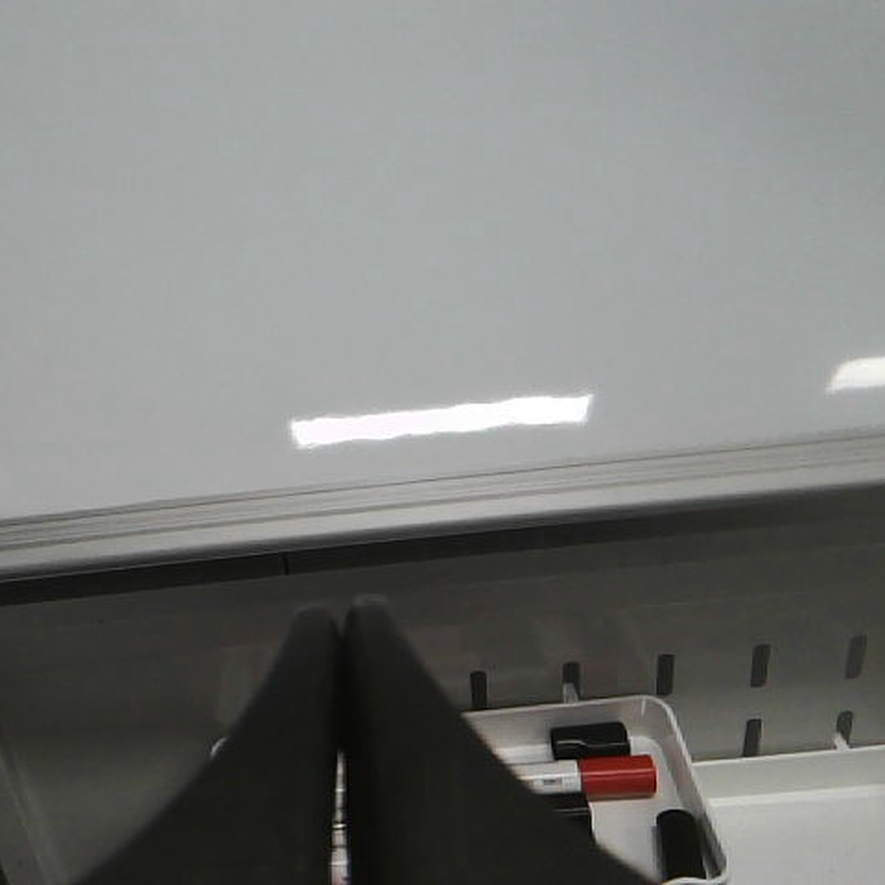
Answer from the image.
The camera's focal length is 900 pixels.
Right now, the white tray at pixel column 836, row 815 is 0.382 meters from the gripper tips.
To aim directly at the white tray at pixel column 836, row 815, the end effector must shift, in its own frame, down.
